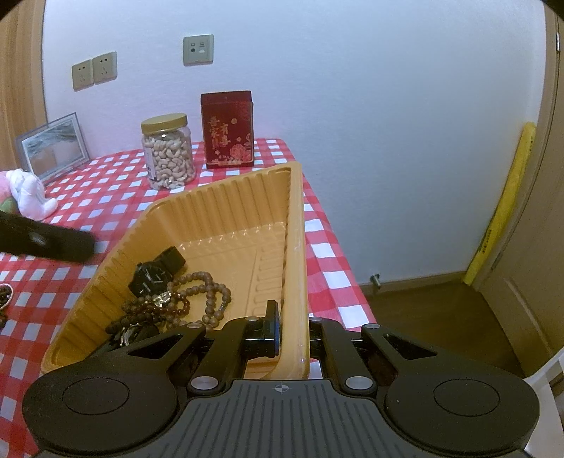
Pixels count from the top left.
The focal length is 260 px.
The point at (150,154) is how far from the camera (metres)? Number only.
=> 0.43
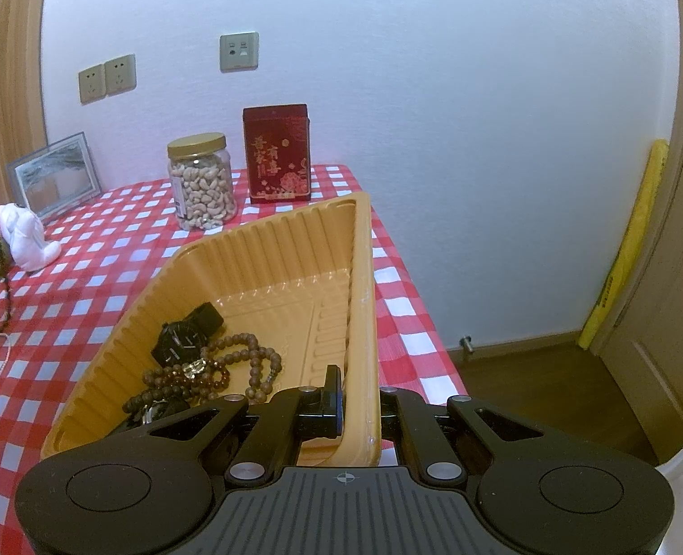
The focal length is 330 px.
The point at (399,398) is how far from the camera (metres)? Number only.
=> 0.09
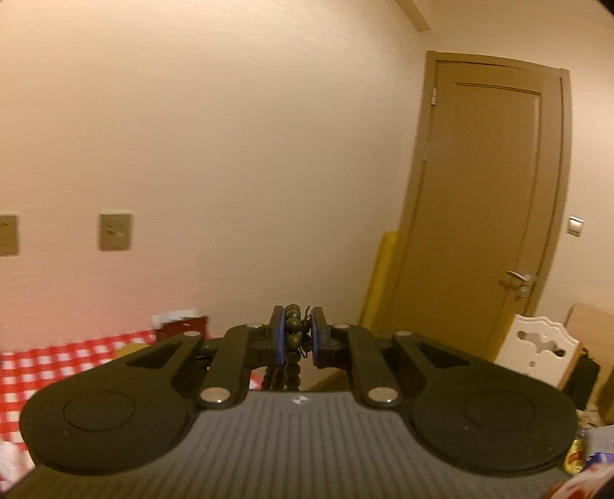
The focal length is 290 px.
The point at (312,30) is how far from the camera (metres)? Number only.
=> 0.79
